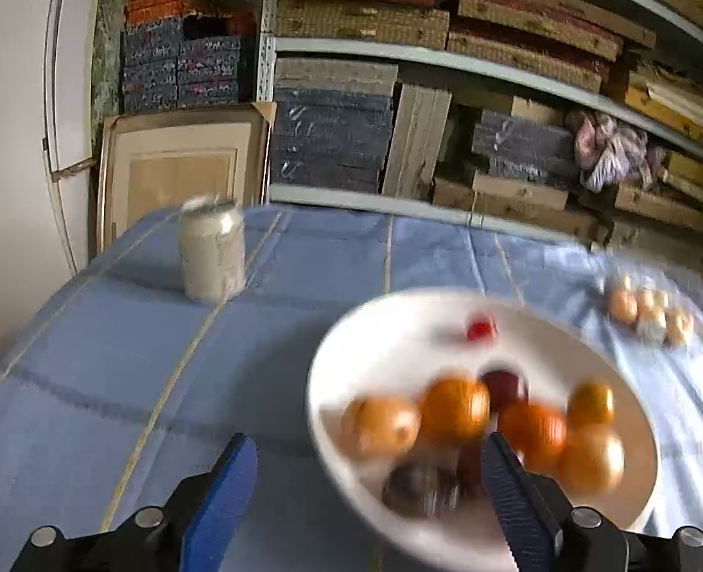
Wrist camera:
The small red fruit at (482, 328) sits 333 mm from the camera.
Ranking point (237, 149) and the large orange at (381, 427) by depth, the farther comes out as point (237, 149).
Between the white bowl at (433, 549) and the pale drink can at (212, 253), the greater distance from the camera belongs to the pale drink can.
